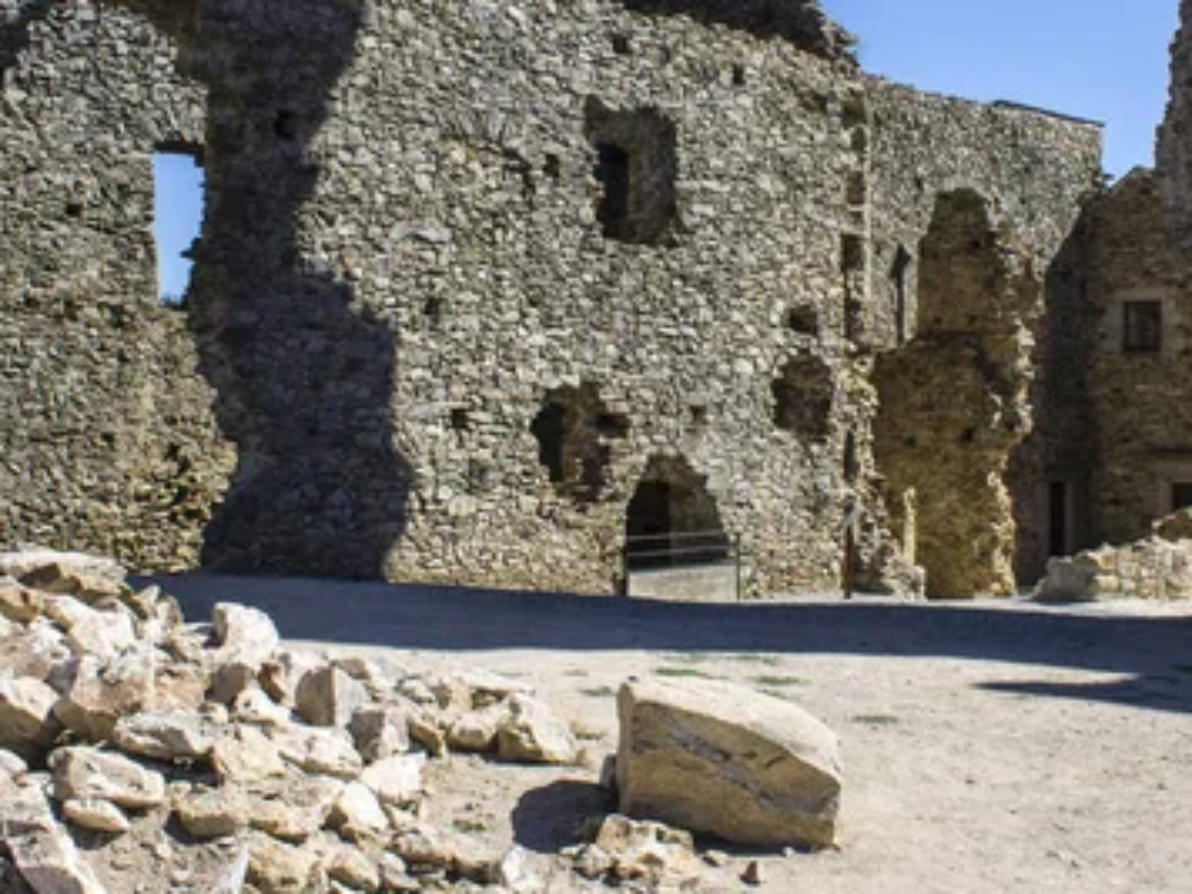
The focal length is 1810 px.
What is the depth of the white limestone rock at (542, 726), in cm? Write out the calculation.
Endpoints: (495, 747), (580, 747)
Physical size ≈ 26.9 cm
Apparent size = 580 - 495 = 85 px
Depth = focal length · physical size / apparent size = 1810 · 26.9 / 85 = 572.8 cm
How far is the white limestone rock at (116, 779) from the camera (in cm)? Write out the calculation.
Endpoints: (50, 769), (167, 787)
Physical size ≈ 29.5 cm
Apparent size = √((167 - 50)² + (787 - 769)²) = 118 px
Depth = focal length · physical size / apparent size = 1810 · 29.5 / 118 = 452.5 cm
